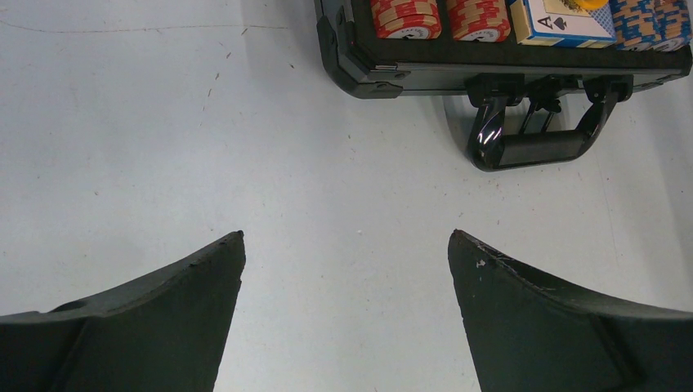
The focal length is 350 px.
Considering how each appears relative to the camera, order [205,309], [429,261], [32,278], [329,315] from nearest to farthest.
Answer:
1. [205,309]
2. [32,278]
3. [329,315]
4. [429,261]

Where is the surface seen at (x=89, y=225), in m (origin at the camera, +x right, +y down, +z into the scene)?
(-0.130, 0.015, 0.174)

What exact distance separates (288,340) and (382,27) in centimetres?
18.2

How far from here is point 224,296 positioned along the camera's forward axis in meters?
0.12

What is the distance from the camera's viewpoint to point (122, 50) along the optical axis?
189 mm

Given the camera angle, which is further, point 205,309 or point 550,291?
point 205,309

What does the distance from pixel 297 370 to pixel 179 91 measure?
174 millimetres

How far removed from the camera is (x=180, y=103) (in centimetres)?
19.6

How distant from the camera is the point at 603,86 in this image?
266 mm

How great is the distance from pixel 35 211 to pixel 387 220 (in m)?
0.19

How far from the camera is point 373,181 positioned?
0.774 feet

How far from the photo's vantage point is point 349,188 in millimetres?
229

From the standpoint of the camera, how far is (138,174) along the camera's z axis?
185mm

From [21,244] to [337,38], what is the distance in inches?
7.35

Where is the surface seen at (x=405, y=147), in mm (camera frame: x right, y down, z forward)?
(40, -35, 249)

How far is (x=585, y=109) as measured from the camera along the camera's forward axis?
328mm

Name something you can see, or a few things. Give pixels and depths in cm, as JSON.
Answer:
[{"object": "card box", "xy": [564, 20], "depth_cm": 23.3}]

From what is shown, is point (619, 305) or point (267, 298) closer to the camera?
point (619, 305)
